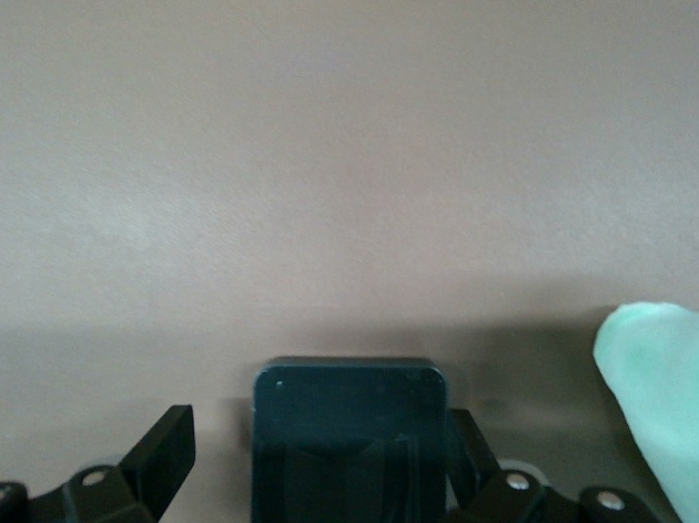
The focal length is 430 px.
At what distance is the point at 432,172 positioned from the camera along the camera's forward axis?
17.8 centimetres

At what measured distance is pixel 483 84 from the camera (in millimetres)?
180

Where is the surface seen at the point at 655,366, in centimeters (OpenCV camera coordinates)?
(10.0, 3.4, 13.8)

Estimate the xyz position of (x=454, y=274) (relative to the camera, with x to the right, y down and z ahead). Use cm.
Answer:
(4.3, 0.5, 17.5)

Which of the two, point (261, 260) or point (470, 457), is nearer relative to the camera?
point (470, 457)

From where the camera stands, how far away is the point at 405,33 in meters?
0.18

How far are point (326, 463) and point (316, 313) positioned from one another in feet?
0.19

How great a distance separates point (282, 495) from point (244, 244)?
9.7cm

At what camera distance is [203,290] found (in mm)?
175

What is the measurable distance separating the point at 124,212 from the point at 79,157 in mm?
30

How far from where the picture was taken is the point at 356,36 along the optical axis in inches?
7.16

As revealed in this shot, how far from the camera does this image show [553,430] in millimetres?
171

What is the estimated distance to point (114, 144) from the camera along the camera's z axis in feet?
0.59

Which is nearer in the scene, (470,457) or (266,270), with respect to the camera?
(470,457)

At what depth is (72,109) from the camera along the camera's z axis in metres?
0.18

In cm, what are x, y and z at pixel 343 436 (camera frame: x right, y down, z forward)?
(-0.2, 6.5, 15.9)

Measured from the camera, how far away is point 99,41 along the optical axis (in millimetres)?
182

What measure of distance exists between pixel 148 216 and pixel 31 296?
0.06 metres

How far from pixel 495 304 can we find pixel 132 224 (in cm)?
15.3

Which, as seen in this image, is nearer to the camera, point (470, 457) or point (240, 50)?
point (470, 457)

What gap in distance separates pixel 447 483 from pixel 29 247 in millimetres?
193
